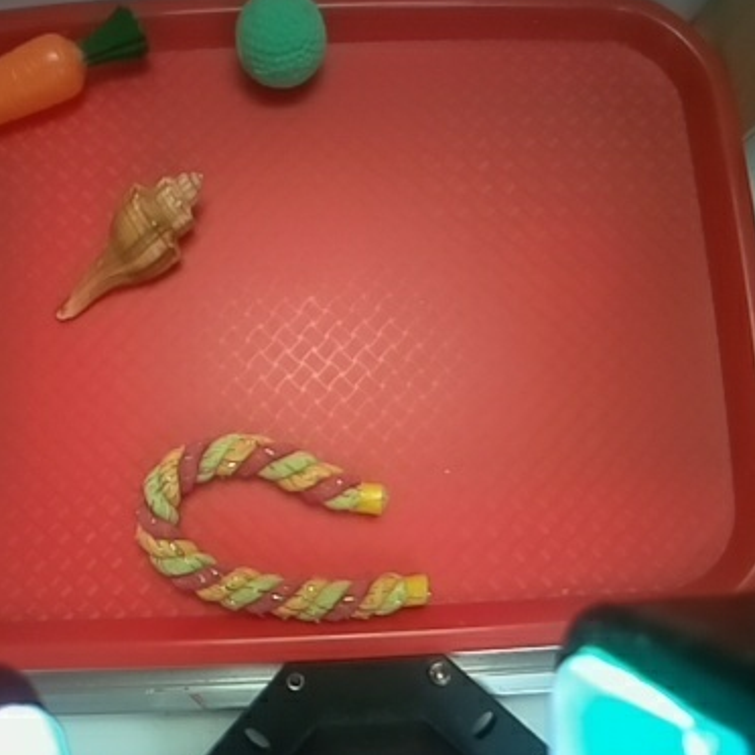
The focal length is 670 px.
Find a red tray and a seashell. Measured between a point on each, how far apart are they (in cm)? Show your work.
Red tray: at (553, 277), depth ≈ 29.3 cm
Seashell: at (132, 242), depth ≈ 26.7 cm
Gap across the image ≈ 17.8 cm
Depth gap = 29.3 - 26.7 = 2.6 cm
Distance = sqrt(gap across the image^2 + depth gap^2) = sqrt(17.8^2 + 2.6^2) = 18.0 cm
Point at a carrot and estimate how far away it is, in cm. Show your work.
Pixel: (5, 88)
Opposite edges: (4, 53), (29, 115)
Size in pixels = sqrt((29 - 4)^2 + (115 - 53)^2) = 67 px
True size ≈ 2.8 cm
Depth = focal length * true size / size in pixels = 670 * 2.8 / 67 = 28.0 cm
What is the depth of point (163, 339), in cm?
28.4
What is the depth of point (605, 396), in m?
0.288
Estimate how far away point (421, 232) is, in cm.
29.3
